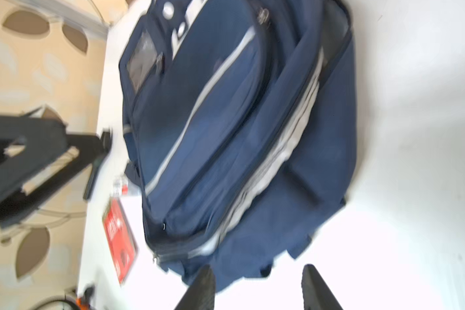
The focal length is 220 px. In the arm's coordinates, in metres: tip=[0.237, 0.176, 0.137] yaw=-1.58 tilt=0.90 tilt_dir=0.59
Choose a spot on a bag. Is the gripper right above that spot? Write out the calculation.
Bag: pixel (236, 64)
Where the gripper would land: (338, 239)
Offset right in the image ≈ -0.051 m
Offset up in the image ≈ 0.141 m
Image right, in the arm's axes = (cos(yaw), sin(yaw)) = (cos(-1.58), sin(-1.58)) = (-0.009, -1.000)
Image up, in the arm's axes = (-sin(yaw), cos(yaw)) = (1.000, -0.009)
Move = offset right × image right + offset up × image up = -0.051 × (-0.009, -1.000) + 0.141 × (1.000, -0.009) = (0.141, 0.050) m
New position = tip + move = (0.237, 0.176) + (0.141, 0.050) = (0.378, 0.226) m
Length of the move = √(0.141² + 0.050²) = 0.150 m
Lined up (within 0.02 m)? 0.150 ≥ 0.02, so no
